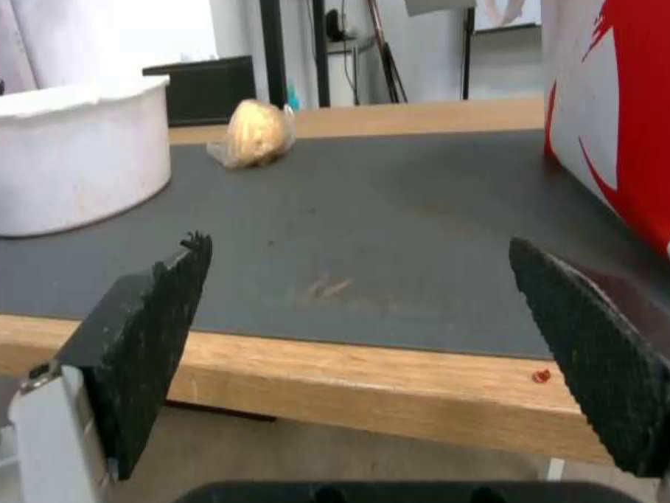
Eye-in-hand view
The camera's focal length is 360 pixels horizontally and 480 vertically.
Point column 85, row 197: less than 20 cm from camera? Nope.
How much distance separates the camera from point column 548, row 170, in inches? 14.8 in.
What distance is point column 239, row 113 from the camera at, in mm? 466 mm.
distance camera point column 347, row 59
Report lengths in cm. 179.7 cm.
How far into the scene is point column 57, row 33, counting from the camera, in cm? 89.5 cm.
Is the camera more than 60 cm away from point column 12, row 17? Yep.
